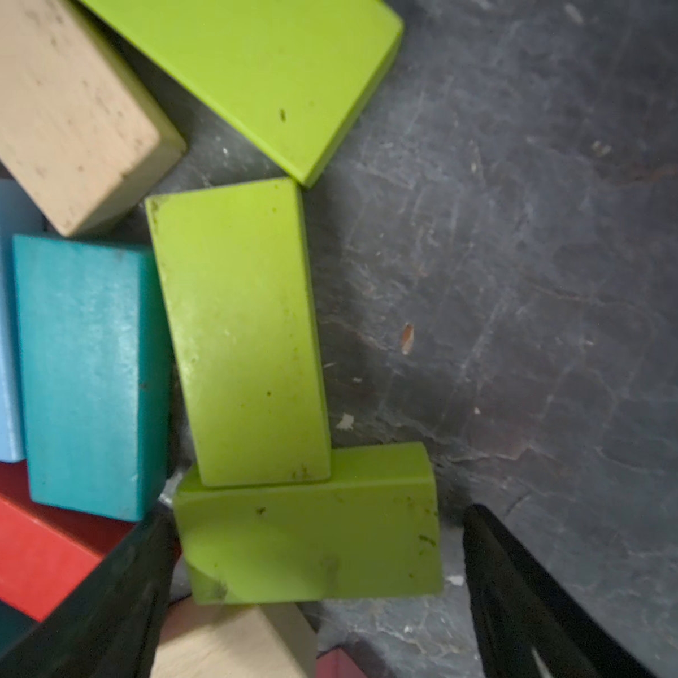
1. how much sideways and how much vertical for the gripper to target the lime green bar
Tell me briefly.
0.2cm to the left and 1.2cm up, then it's aligned.
